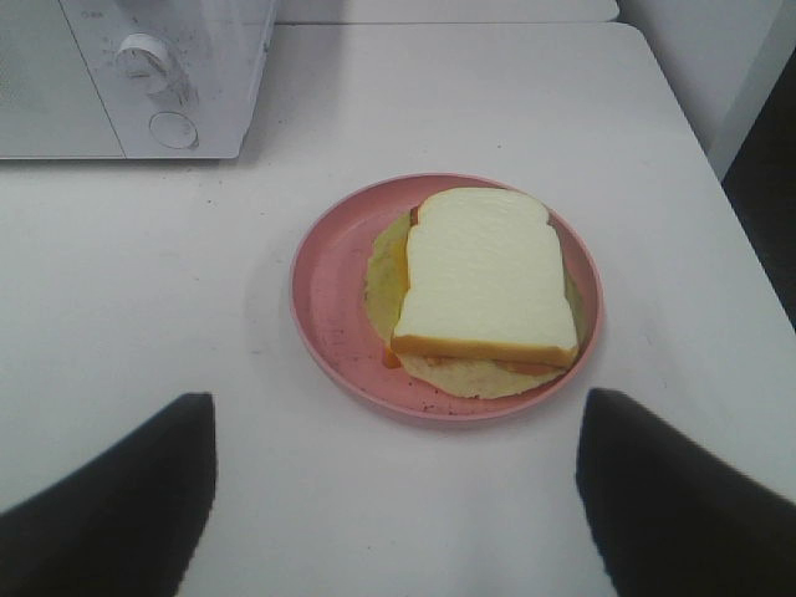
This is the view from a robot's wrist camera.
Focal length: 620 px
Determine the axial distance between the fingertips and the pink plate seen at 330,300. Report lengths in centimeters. 30.2 cm
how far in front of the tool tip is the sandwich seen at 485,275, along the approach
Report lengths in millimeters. 267 mm
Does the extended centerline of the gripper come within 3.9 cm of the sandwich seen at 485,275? no
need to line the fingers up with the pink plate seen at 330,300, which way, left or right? left
